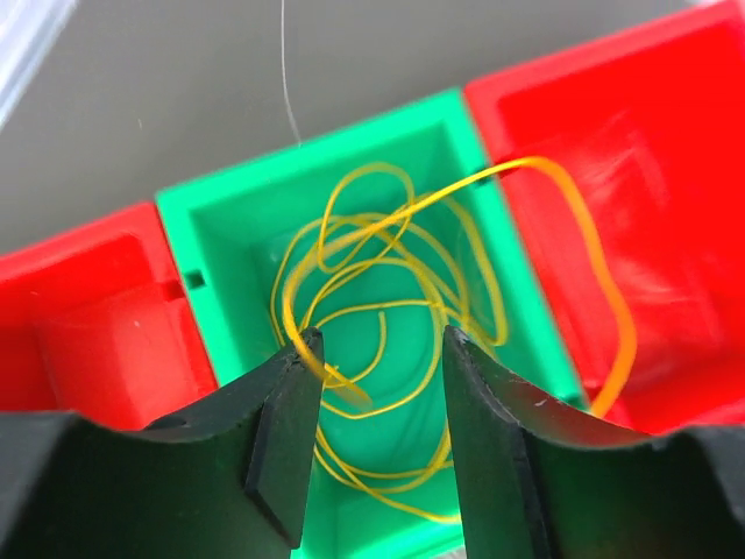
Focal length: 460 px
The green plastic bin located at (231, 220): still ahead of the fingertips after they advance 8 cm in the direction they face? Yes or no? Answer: No.
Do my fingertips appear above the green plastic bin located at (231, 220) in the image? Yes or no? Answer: No.
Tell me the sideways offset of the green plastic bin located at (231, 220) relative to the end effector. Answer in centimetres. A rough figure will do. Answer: 6 cm to the left.
